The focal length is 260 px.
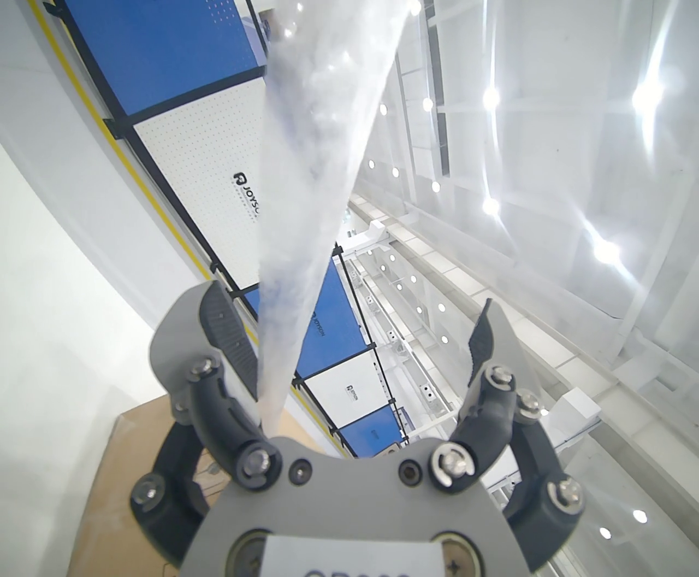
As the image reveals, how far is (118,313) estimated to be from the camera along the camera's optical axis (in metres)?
0.361

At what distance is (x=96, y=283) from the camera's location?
0.345 meters

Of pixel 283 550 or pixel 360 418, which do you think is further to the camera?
pixel 360 418

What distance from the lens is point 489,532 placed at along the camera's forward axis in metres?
0.050

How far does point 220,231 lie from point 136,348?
6.667ft

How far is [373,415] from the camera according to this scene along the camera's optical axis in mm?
4150

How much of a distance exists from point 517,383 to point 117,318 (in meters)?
0.479

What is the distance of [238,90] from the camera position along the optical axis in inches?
67.56

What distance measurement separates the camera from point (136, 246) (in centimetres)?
143.8

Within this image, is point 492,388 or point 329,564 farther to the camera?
point 492,388

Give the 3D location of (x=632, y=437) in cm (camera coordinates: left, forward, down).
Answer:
(-416.9, 351.3, 226.9)

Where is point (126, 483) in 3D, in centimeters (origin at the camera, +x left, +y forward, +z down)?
(21.5, 22.3, 18.2)

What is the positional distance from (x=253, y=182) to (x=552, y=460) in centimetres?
232.6

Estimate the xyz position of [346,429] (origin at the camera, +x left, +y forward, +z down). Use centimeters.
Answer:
(16.2, 412.4, 225.1)

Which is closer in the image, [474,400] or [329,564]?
[329,564]

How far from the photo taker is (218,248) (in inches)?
86.73

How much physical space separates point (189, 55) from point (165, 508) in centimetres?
235.6

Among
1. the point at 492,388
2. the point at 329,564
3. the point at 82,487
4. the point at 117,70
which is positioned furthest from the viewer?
the point at 117,70

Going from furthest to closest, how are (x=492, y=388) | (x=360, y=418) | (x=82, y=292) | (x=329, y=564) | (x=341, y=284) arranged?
1. (x=360, y=418)
2. (x=341, y=284)
3. (x=82, y=292)
4. (x=492, y=388)
5. (x=329, y=564)

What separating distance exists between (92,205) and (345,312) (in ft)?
7.404

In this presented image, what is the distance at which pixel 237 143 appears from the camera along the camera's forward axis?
1873 millimetres

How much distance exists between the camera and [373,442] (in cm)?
446.7

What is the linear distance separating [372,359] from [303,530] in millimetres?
3631
